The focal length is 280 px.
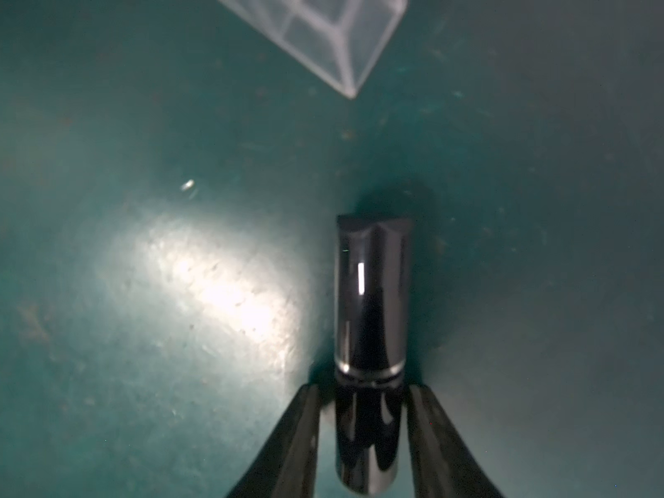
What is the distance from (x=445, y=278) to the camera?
88 millimetres

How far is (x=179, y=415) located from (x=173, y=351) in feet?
0.08

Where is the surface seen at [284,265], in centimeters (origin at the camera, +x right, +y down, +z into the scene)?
(-1.5, 0.5, 9.3)

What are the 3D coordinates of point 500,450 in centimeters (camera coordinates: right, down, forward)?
(6.2, 6.8, 9.8)

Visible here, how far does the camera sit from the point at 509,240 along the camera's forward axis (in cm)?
8.3

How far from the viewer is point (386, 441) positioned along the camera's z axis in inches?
3.32

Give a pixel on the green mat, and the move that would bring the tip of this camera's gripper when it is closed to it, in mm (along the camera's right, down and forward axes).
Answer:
[122,128], offset (-72, -83, -6)

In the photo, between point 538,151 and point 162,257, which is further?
point 162,257

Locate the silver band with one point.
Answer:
[372,375]

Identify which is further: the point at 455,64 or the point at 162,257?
the point at 162,257

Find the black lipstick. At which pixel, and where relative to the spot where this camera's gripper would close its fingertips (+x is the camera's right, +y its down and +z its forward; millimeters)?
(371, 303), offset (2, -35, -21)

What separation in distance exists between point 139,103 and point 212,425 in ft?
0.34

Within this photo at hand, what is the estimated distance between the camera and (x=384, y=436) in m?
0.08

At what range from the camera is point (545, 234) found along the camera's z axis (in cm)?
8.1

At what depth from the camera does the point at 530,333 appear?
8.8 centimetres

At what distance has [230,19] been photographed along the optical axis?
0.08 metres

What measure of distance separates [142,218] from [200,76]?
4.5cm

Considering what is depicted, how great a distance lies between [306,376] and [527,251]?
83 millimetres

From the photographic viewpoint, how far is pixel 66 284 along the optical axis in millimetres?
104
